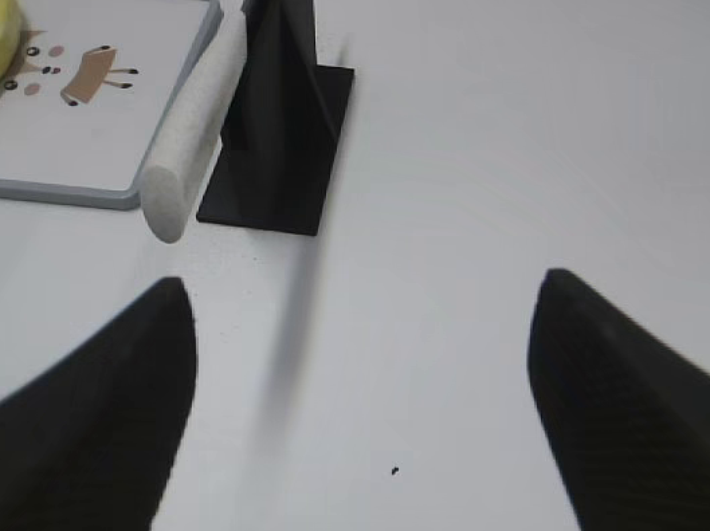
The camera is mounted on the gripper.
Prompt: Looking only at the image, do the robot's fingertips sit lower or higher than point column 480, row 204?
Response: Lower

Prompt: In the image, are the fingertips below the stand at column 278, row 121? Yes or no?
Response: Yes

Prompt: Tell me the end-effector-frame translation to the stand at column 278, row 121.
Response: 0.048 meters left / 0.054 meters down / 0.283 meters forward

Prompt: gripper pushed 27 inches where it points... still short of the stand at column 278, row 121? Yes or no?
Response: No

